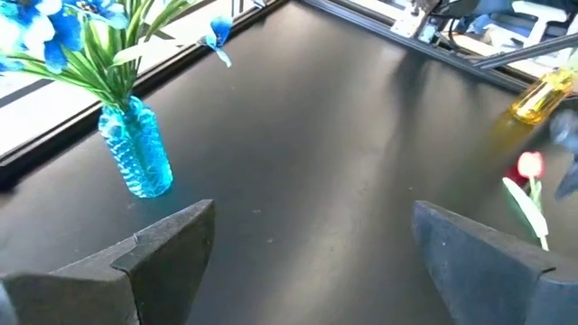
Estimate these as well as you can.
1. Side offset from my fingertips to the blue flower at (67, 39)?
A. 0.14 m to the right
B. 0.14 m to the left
B. 0.14 m to the left
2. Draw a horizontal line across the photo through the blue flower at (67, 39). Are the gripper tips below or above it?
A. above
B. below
B. below
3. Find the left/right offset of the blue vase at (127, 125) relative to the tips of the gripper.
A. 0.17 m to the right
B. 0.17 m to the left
B. 0.17 m to the left
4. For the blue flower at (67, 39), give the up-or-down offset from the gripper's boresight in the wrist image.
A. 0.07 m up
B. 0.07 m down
A. 0.07 m up
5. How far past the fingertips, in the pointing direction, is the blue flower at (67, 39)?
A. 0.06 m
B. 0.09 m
B. 0.09 m
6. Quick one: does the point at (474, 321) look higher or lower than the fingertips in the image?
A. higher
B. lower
B. lower
